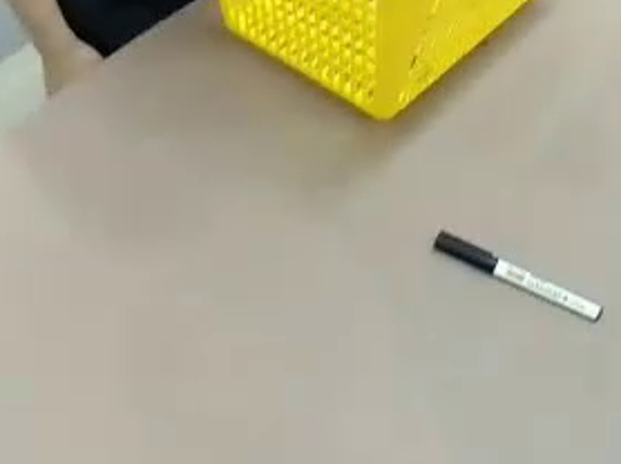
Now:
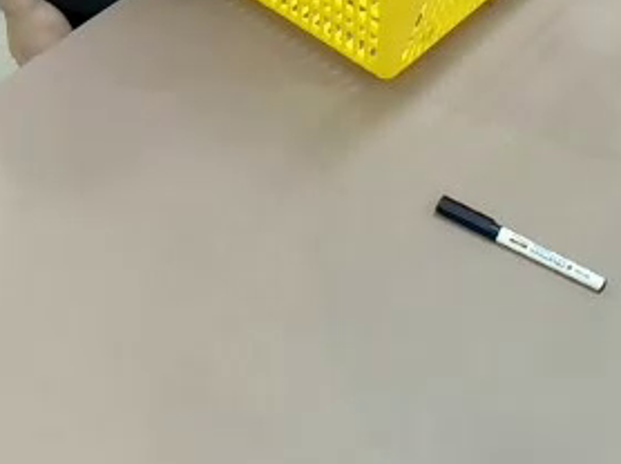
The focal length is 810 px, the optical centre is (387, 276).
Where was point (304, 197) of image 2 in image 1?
[307, 235]
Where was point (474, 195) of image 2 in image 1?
[470, 230]
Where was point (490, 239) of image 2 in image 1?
[487, 272]
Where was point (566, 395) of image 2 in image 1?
[564, 421]
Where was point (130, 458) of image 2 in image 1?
out of view
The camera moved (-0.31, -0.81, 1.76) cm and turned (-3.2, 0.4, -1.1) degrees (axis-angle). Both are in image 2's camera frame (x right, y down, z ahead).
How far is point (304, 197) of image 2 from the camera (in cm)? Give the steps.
Same point in image 1: (307, 235)
Lens distortion: small
Corrected for the turn = (307, 235) rotated by (3.2, -0.4, 1.1) degrees = (302, 188)
Disparity in y = 188 − 197 = -9 px, too small to triangulate
Estimated depth ≈ 58.8 cm
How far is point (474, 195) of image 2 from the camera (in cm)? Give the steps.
Same point in image 1: (470, 230)
Lens distortion: small
Corrected for the turn = (470, 230) rotated by (3.2, -0.4, 1.1) degrees = (466, 186)
Disparity in y = 186 − 195 = -9 px, too small to triangulate
Estimated depth ≈ 60.8 cm
